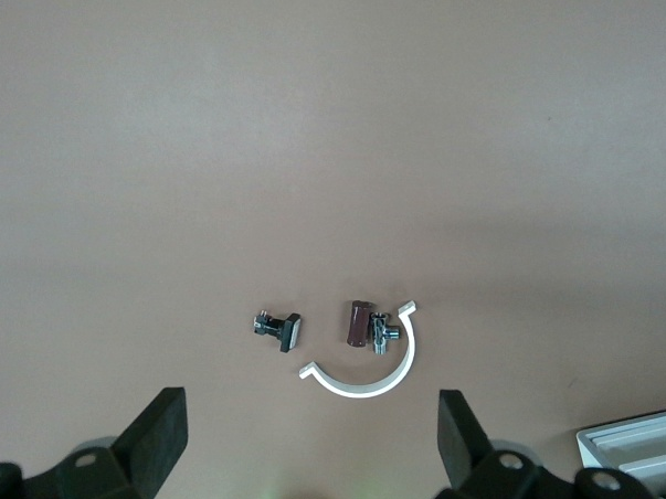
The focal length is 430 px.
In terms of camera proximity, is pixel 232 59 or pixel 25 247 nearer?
pixel 232 59

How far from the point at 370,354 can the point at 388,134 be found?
1.050 feet

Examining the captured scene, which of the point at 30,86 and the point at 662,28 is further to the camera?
the point at 30,86

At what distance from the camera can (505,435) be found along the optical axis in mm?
651

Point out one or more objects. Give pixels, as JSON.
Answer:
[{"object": "white half-ring clip", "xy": [367, 391]}]

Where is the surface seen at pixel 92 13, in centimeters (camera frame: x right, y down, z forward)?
(-31.9, -31.3, 56.9)

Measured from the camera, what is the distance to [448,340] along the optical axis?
0.626 metres

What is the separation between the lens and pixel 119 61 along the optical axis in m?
0.579

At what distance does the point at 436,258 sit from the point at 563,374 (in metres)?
0.262

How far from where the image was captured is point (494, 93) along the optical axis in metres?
0.555

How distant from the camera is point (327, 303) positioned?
0.627m

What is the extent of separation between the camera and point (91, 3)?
22.31 inches

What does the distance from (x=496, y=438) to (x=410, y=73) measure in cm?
55.3

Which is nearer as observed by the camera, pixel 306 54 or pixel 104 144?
pixel 306 54

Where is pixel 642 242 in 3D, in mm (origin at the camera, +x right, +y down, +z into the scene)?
(427, -10, 580)

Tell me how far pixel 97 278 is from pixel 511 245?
60.8 centimetres

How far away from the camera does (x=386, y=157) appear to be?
0.581 meters

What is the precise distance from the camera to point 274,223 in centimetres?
61.0
